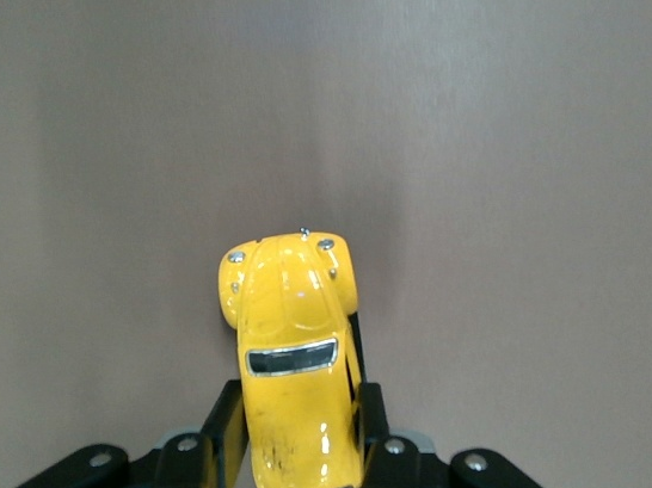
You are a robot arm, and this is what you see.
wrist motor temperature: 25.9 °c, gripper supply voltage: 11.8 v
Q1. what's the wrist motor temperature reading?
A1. the wrist motor temperature is 25.9 °c.

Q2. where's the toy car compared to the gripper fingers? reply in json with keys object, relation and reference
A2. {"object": "toy car", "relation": "between", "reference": "gripper fingers"}

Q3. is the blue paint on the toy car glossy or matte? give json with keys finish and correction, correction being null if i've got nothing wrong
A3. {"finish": "glossy", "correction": "the car's paint is yellow, not blue"}

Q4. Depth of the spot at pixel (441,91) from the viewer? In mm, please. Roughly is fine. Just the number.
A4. 175

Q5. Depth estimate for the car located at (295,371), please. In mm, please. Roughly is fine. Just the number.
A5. 142

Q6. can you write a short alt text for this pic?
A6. a shiny yellow toy car held between black gripper fingers over a plain grey surface.

